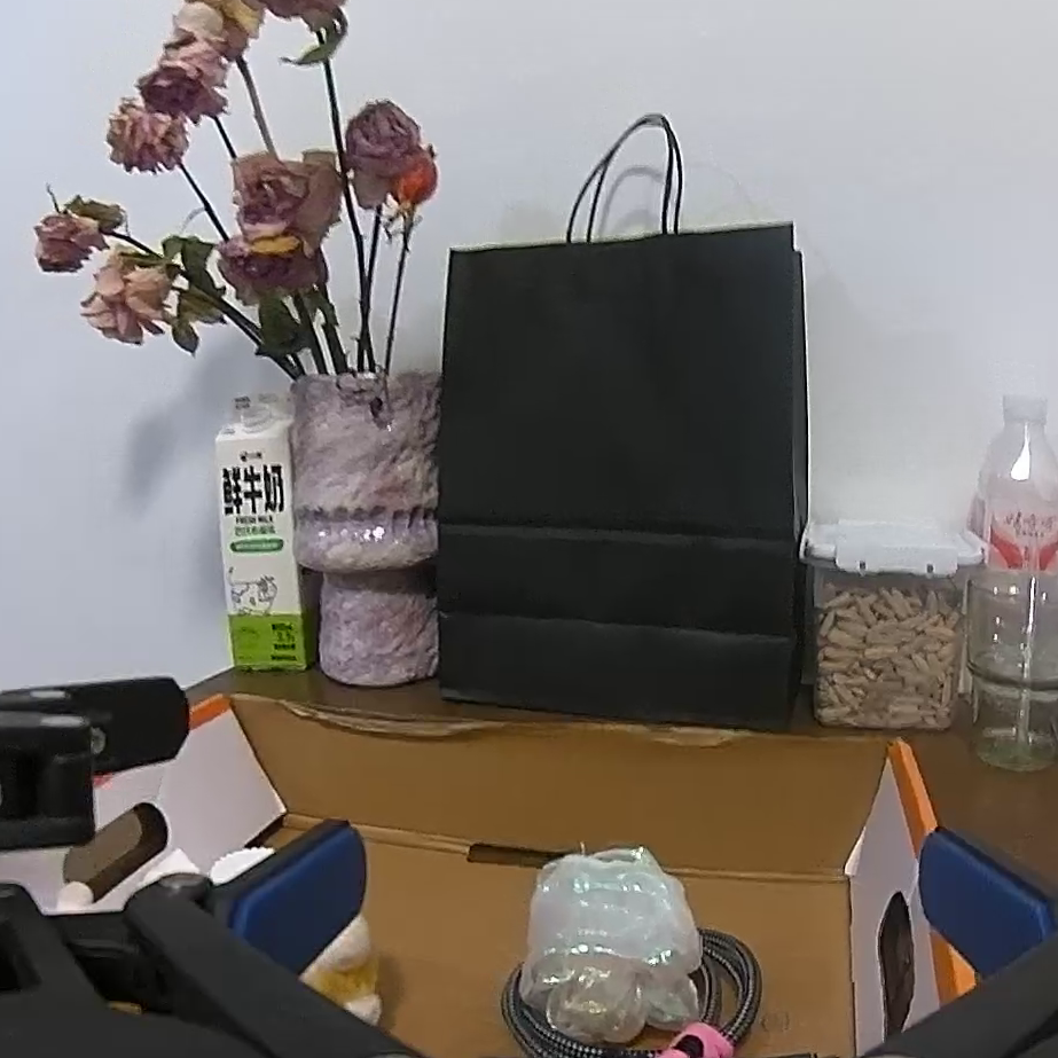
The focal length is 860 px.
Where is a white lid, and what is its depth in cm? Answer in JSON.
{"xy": [857, 547], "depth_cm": 53.4}
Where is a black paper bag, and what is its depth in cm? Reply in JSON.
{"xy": [621, 397], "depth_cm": 56.1}
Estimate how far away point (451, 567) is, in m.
0.618
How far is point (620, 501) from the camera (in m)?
0.575
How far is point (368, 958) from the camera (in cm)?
25.7
